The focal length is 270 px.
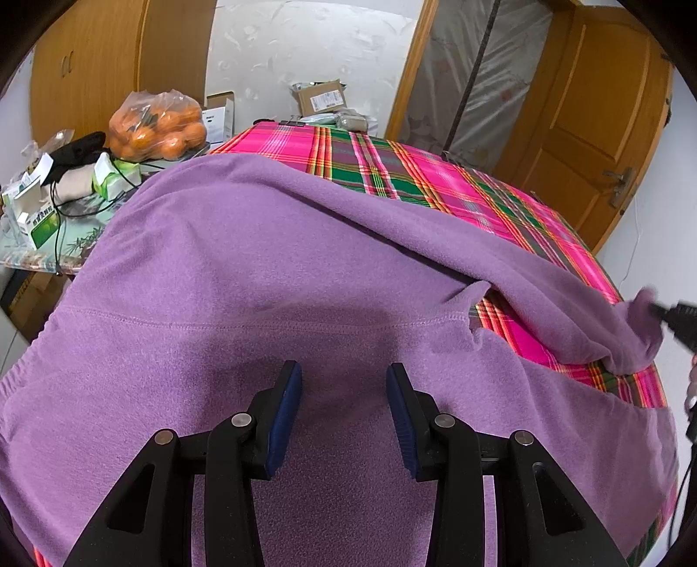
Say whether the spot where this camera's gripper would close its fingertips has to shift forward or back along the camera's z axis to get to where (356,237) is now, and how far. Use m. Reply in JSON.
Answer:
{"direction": "forward", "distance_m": 0.074}

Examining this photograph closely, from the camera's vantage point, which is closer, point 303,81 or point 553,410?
point 553,410

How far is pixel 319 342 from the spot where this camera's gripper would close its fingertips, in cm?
1.9

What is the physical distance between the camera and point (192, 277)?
14.3cm

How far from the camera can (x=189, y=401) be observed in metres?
0.098

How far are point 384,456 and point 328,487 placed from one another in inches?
1.09

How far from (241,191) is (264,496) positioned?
22.5 cm

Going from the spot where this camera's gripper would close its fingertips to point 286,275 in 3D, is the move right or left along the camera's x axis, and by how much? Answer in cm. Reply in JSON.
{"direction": "left", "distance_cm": 3.7}

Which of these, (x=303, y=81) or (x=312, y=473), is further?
(x=303, y=81)

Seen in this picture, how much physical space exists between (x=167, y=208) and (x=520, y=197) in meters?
0.618

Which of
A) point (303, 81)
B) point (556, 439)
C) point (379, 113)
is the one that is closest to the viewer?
point (556, 439)

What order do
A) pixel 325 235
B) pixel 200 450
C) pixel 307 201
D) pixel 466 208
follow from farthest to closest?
pixel 466 208 > pixel 307 201 > pixel 325 235 > pixel 200 450

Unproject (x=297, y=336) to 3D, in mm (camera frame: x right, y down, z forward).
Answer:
(-25, 19, 134)

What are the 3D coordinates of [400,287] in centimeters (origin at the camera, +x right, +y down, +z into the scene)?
(3.6, -0.8, 17.9)

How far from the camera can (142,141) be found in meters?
0.442

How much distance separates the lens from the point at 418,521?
0.083 meters

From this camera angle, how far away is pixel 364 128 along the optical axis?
0.984 metres

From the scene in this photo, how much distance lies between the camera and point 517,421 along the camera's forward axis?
122 mm

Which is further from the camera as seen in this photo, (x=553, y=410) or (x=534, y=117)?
(x=534, y=117)

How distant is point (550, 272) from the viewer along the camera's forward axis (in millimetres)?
247

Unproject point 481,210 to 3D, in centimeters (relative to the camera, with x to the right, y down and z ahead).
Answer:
(18.7, -12.3, 32.7)

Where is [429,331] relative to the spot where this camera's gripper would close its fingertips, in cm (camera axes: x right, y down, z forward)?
(4.7, -1.6, 1.6)

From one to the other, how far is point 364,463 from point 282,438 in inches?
1.73

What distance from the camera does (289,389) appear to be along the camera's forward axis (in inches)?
3.75

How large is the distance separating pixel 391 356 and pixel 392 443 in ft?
0.151

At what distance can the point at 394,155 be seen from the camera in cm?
40.9

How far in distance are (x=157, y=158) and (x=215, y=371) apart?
74.1cm
